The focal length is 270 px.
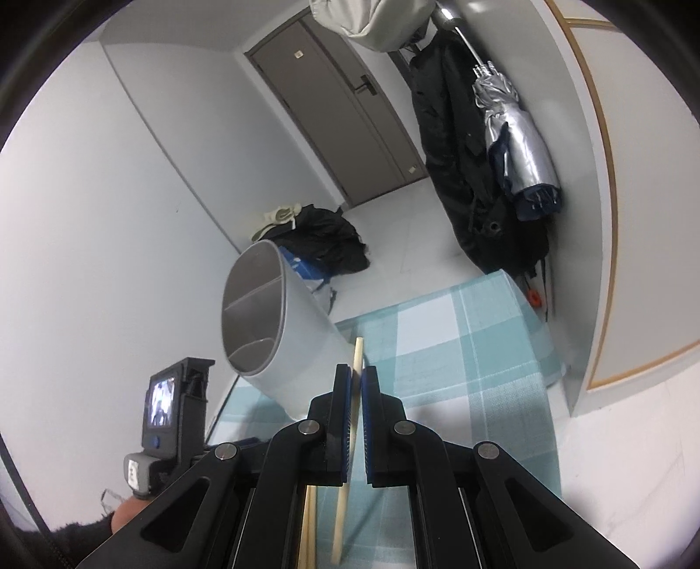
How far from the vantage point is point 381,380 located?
0.282 meters

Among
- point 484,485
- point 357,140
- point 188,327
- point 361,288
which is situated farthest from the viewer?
point 357,140

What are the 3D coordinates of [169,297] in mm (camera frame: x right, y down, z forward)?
(-806, -26, 963)

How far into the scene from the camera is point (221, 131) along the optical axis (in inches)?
54.18

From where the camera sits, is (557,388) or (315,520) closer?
(315,520)

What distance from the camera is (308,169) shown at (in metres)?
2.244

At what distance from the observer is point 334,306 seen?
133.0cm

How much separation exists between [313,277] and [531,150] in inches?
50.10

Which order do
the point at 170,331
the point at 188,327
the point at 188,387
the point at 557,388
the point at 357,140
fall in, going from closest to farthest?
the point at 188,387 → the point at 557,388 → the point at 170,331 → the point at 188,327 → the point at 357,140

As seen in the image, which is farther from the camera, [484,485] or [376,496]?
[376,496]

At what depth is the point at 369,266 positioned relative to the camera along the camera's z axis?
4.771 feet

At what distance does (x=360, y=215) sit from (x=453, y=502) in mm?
2353

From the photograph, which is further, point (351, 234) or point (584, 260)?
point (351, 234)

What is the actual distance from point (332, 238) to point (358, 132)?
54.72 inches

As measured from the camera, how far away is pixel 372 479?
6.4 cm

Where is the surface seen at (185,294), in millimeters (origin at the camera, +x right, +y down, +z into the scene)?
(-768, -38, 1034)

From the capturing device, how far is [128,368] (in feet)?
2.389

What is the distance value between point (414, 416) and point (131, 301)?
43.82 inches

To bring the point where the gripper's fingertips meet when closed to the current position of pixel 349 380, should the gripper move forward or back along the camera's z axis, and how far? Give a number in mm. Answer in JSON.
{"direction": "back", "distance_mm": 22}

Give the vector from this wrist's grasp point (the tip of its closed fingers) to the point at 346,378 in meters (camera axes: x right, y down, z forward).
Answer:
(-0.005, -0.006, -0.023)

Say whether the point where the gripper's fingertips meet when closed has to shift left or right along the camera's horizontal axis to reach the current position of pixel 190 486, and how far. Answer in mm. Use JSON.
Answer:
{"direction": "left", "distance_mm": 44}

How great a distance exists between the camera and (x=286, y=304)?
221mm

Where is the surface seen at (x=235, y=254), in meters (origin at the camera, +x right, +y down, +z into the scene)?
(-0.658, -0.267, 1.346)

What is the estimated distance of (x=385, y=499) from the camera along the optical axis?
0.175 metres

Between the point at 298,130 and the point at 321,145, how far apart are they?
0.271 meters

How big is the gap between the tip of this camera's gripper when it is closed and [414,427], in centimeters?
5.6

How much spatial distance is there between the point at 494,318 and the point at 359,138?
7.799ft
